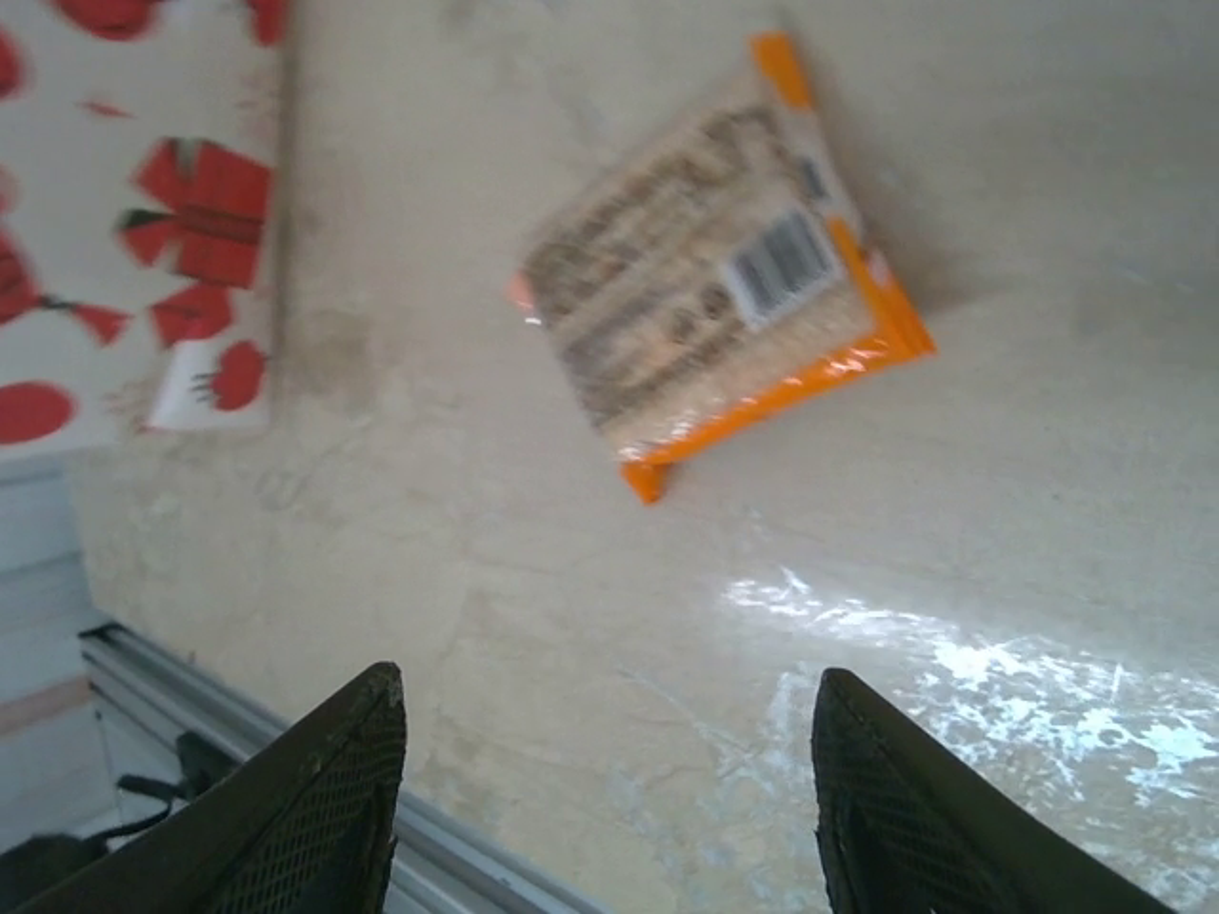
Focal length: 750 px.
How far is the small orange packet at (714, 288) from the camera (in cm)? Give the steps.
Real size ≈ 7.0 cm
Edge pixels: (641, 151), (781, 411)
Size in the image = sqrt((781 - 641)^2 + (411 - 151)^2) = 295 px
Depth = focal length * real size / size in the image = 750 * 7.0 / 295 = 17.8 cm
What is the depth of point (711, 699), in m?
0.216
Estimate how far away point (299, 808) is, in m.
0.068
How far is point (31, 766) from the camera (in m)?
0.637
